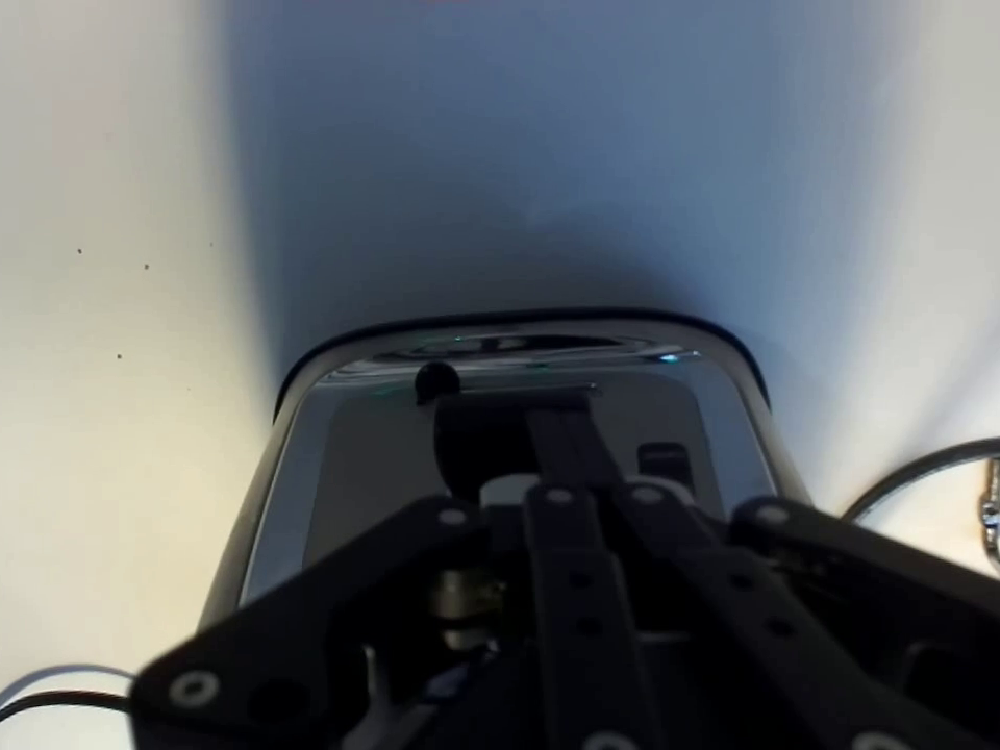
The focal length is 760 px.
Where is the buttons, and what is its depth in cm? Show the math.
Pixel: (665, 459)
Edges: (638, 450), (692, 471)
Span in the image = √((692 - 638)² + (471 - 450)²) = 58 px
Real span ≈ 1.3 cm
Distance from the camera = focal length · real span / span in the image = 760 · 1.3 / 58 = 17.0 cm
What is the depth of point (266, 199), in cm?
26.3
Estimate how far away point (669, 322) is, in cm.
25.5
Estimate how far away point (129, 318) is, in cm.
28.9
